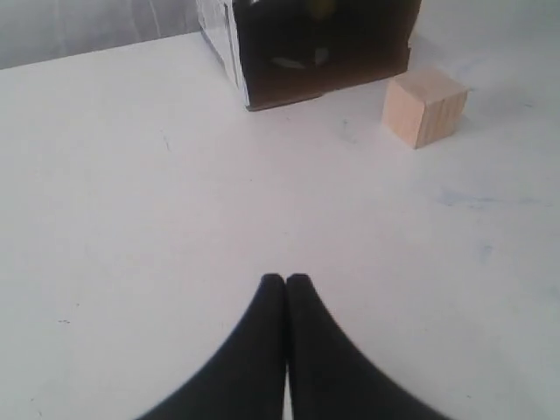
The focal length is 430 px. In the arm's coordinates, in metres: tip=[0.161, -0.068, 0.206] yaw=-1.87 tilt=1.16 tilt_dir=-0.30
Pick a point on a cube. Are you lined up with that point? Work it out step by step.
Cube: at (423, 108)
Going straight down, the gripper lands: below the image
Offset right in the image ≈ 0.149 m
Offset up in the image ≈ 0.321 m
Image right, in the arm's axes = (cos(yaw), sin(yaw)) = (cos(-1.87), sin(-1.87)) = (-0.295, -0.956)
Image up, in the arm's axes = (-sin(yaw), cos(yaw)) = (0.956, -0.295)
Move = offset right × image right + offset up × image up = 0.149 × (-0.295, -0.956) + 0.321 × (0.956, -0.295) = (0.263, -0.237) m
New position = tip + move = (0.161, -0.068) + (0.263, -0.237) = (0.424, -0.305) m
Length of the move = √(0.263² + (-0.237)²) = 0.354 m
Lined up (within 0.02 m)? 0.354 ≥ 0.02, so no
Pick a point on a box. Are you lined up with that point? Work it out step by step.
Box: at (262, 60)
Going straight down, the gripper lands: below the image
Offset right in the image ≈ -0.022 m
Offset up in the image ≈ 0.419 m
Image right, in the arm's axes = (cos(yaw), sin(yaw)) = (cos(-1.87), sin(-1.87)) = (-0.295, -0.956)
Image up, in the arm's axes = (-sin(yaw), cos(yaw)) = (0.956, -0.295)
Move = offset right × image right + offset up × image up = -0.022 × (-0.295, -0.956) + 0.419 × (0.956, -0.295) = (0.407, -0.103) m
New position = tip + move = (0.161, -0.068) + (0.407, -0.103) = (0.568, -0.171) m
Length of the move = √(0.407² + (-0.103)²) = 0.420 m
Lined up (within 0.02 m)? 0.420 ≥ 0.02, so no
